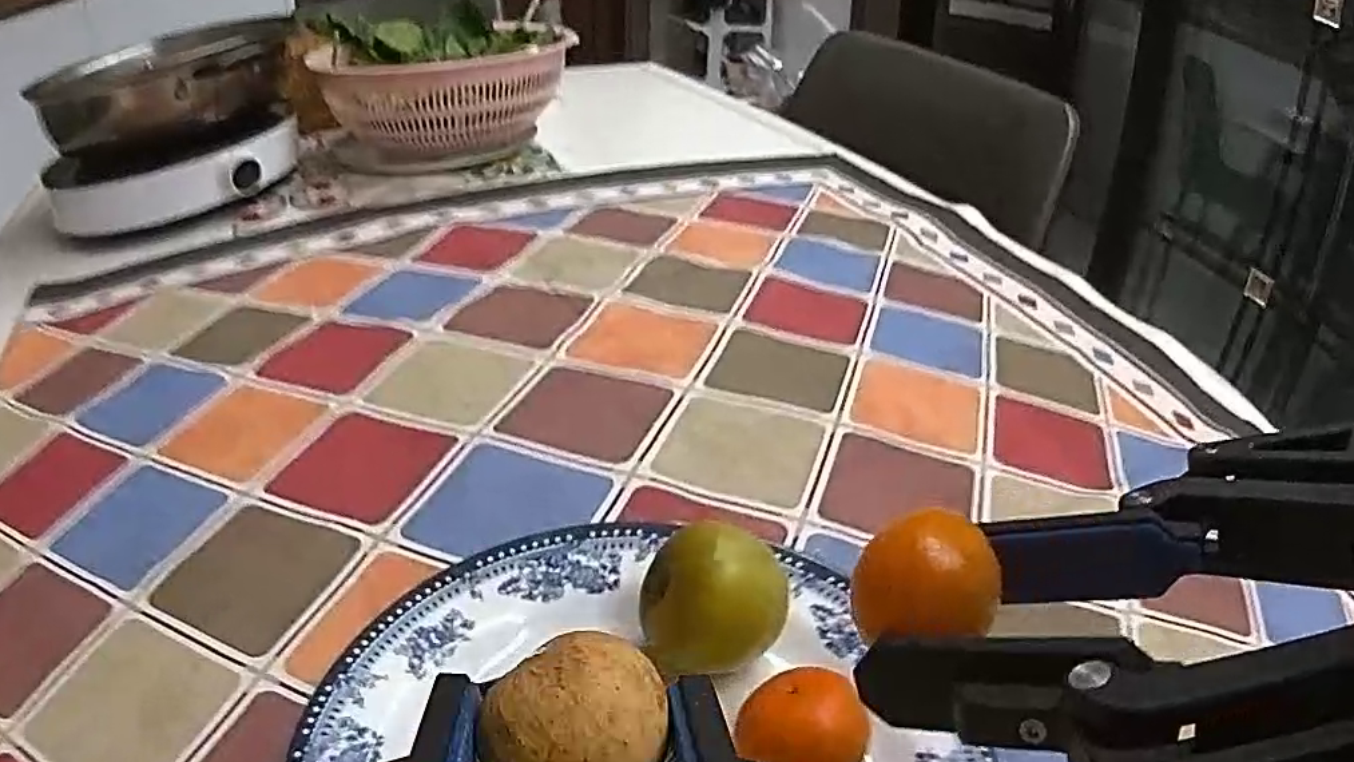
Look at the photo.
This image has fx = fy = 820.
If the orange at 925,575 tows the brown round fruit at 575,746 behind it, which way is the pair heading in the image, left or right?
right
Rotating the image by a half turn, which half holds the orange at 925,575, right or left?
left
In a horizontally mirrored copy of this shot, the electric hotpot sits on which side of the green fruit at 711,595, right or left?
right
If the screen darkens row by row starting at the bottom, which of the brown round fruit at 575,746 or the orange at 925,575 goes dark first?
the brown round fruit
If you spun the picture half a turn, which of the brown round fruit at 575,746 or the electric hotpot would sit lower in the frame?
the electric hotpot
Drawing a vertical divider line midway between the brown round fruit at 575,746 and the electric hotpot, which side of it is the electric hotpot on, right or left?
left
